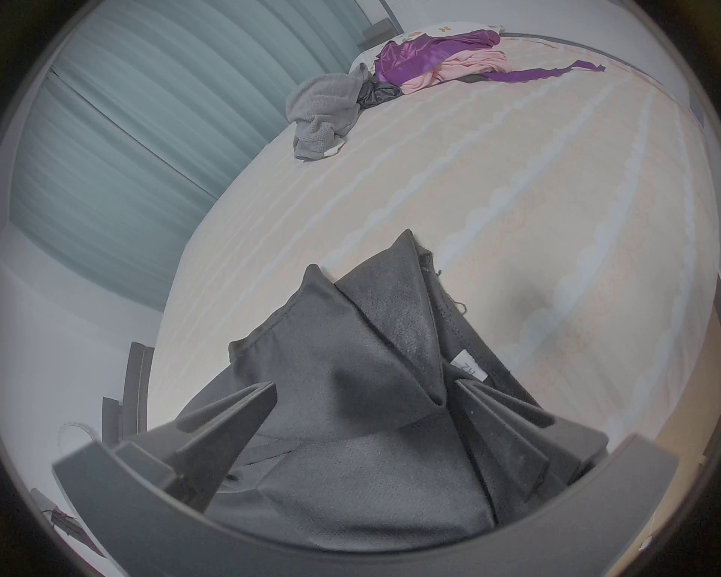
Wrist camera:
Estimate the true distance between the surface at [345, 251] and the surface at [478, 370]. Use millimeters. 143 millimeters
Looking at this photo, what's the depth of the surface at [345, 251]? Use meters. 0.181 meters
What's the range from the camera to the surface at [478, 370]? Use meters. 0.091 meters
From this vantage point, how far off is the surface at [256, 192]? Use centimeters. 45.1 centimeters
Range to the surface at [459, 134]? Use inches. 6.6 inches
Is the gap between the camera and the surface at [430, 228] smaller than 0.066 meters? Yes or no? No
